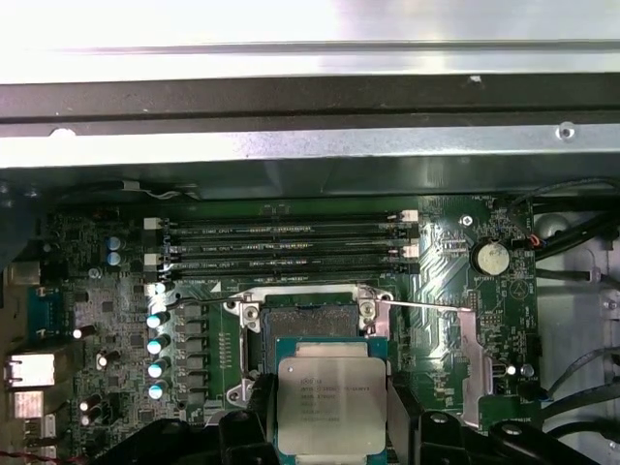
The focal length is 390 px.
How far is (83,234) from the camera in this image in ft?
0.764

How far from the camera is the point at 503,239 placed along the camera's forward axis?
0.239m

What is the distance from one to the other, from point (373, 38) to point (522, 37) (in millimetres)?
103

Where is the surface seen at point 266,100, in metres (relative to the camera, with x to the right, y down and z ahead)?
(-0.009, -0.031, 0.085)

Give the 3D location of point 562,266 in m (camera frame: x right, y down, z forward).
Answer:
(0.172, 0.020, 0.257)

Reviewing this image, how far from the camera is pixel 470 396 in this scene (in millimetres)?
186

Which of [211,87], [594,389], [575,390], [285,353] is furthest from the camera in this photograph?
[575,390]

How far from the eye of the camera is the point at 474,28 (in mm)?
260

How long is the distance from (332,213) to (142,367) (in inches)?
5.85

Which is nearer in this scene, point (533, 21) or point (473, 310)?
point (473, 310)

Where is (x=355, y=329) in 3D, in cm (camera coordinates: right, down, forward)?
(2.8, 5.5, 23.1)

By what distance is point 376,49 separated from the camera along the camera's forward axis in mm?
259

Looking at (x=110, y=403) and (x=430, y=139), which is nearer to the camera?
(x=430, y=139)

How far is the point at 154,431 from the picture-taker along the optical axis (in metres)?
0.103

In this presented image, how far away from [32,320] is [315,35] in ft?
0.819

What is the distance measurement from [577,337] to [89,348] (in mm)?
314

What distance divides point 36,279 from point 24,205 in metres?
0.048

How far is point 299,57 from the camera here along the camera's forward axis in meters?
0.257

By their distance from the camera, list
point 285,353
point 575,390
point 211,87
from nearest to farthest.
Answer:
point 211,87 → point 285,353 → point 575,390

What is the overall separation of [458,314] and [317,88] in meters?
0.189

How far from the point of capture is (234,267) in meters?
0.233

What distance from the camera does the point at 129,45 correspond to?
0.252 meters

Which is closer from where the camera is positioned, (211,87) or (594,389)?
(211,87)
